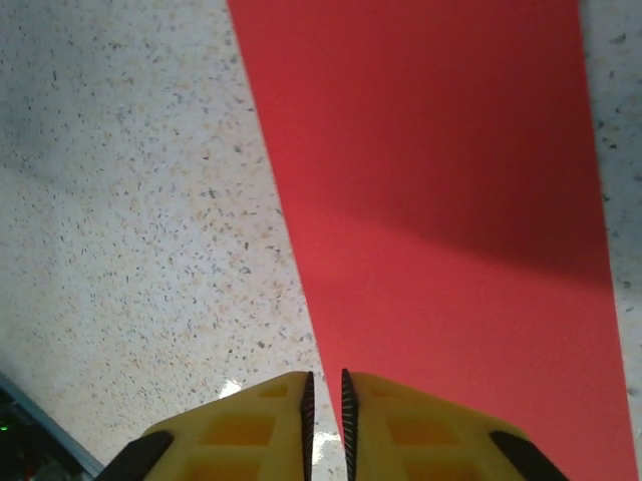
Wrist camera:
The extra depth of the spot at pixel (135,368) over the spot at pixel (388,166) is 0.12 m.
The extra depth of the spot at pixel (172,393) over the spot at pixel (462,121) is 0.12 m.
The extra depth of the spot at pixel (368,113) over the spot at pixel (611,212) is 0.03 m.
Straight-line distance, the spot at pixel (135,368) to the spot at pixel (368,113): 0.22 m.
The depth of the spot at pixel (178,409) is 0.24 m.
